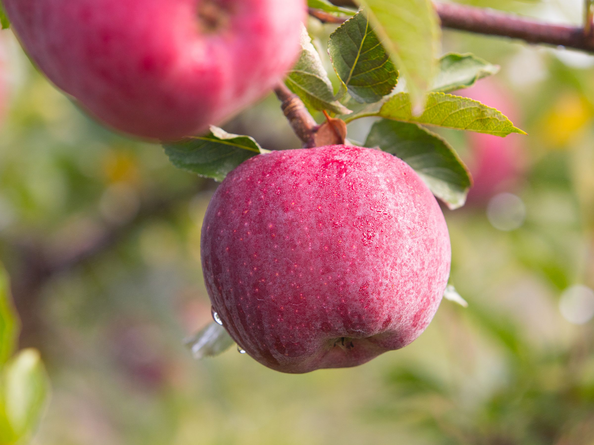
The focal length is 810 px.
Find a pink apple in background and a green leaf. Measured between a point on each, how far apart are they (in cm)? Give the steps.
Pink apple in background: at (324, 256), depth ≈ 24.3 cm
Green leaf: at (450, 114), depth ≈ 25.6 cm
Difference in the image plane ≈ 6.0 cm
Depth difference = 25.6 − 24.3 = 1.3 cm
Straight-line distance = √(difference in the image plane² + depth difference²) = √(6.0² + 1.3²) = 6.1 cm
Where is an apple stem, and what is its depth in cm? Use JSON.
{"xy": [297, 115], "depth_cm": 26.5}
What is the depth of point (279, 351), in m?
0.25
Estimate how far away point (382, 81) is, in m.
0.25
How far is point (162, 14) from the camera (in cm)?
18.2
